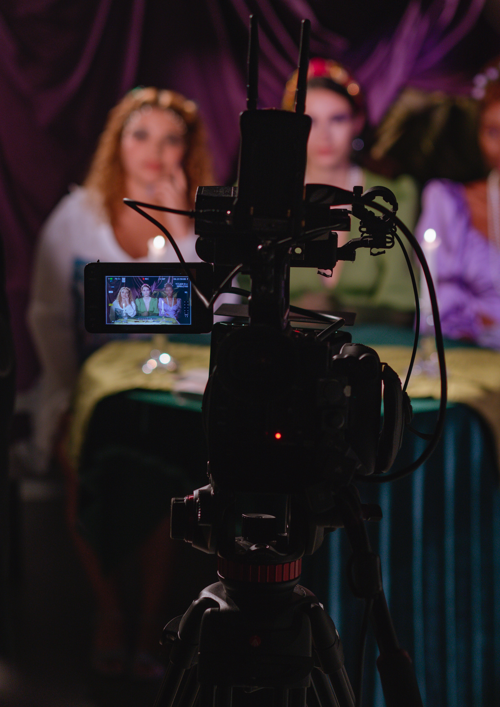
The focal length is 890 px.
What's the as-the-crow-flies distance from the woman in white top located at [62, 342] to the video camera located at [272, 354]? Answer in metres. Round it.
It comes to 1.2 metres.
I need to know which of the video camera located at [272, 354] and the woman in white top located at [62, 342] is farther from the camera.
The woman in white top, I'd say.
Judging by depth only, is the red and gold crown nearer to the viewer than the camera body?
no
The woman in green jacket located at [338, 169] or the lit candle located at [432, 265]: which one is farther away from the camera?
That would be the woman in green jacket.
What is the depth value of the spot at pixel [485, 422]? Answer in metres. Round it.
The spot at pixel [485, 422] sits about 1.4 metres away.
